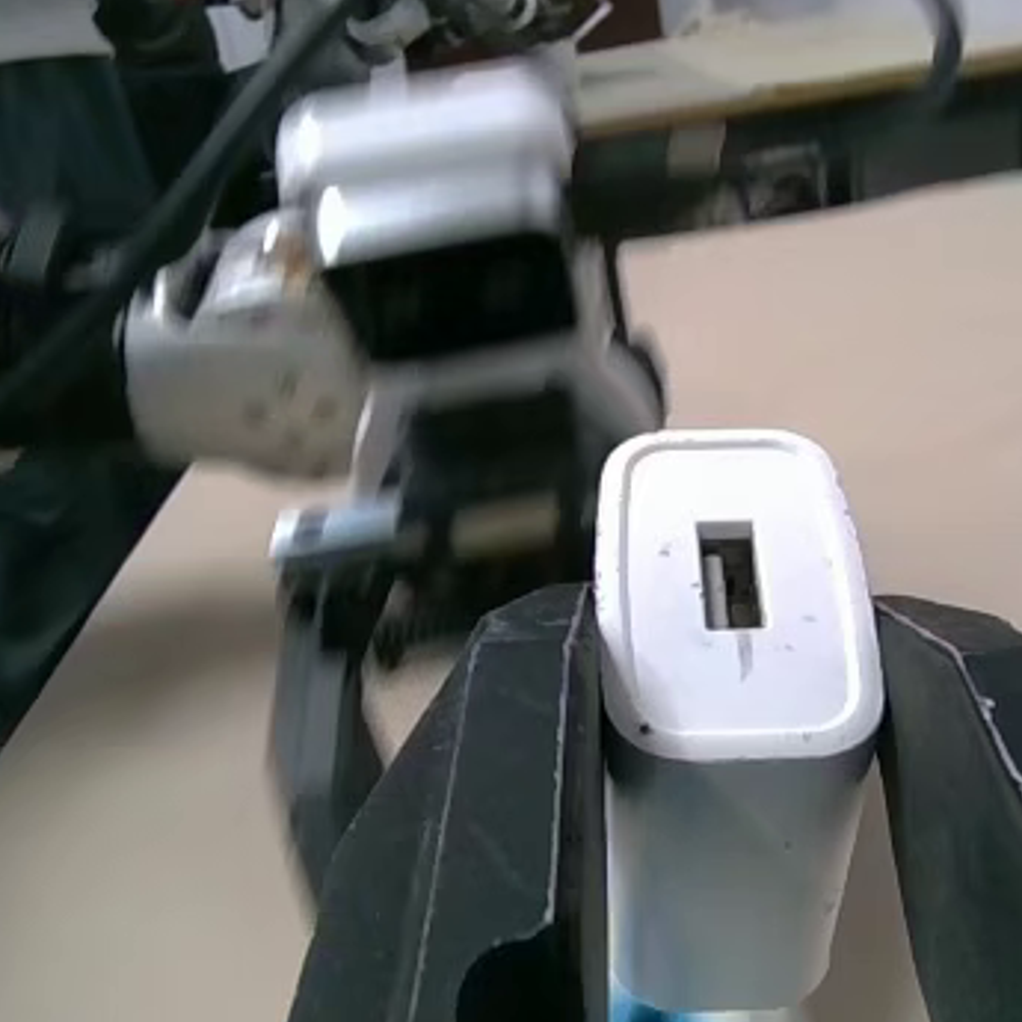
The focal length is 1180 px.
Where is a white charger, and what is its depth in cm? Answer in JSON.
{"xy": [733, 691], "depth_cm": 8.8}
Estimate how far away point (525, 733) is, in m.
0.070
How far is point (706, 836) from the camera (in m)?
0.092
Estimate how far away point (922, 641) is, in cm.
8.6
